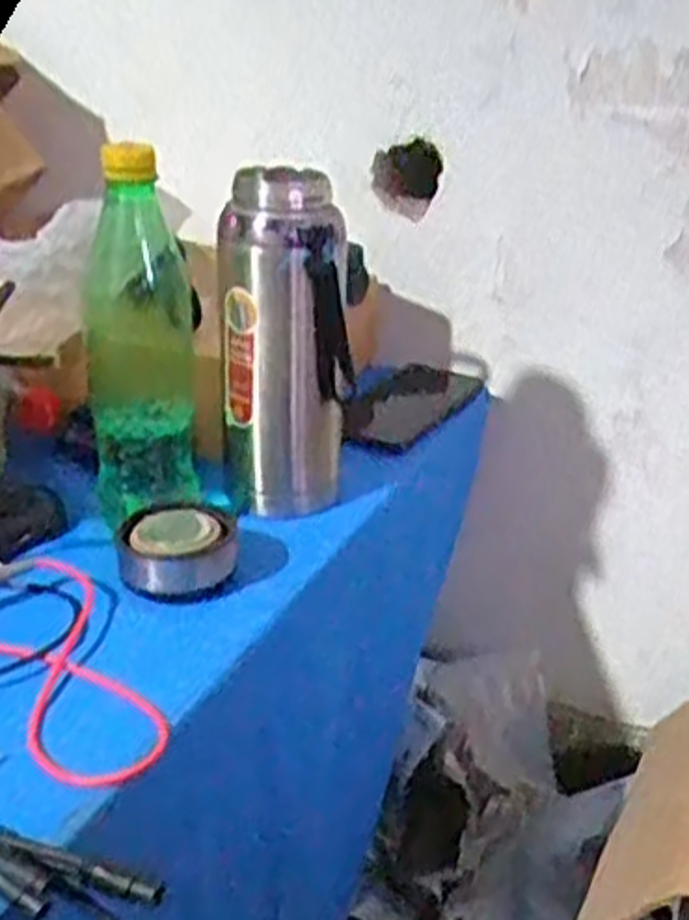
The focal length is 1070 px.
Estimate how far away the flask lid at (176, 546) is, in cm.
63.5
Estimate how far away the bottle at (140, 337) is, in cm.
64.1
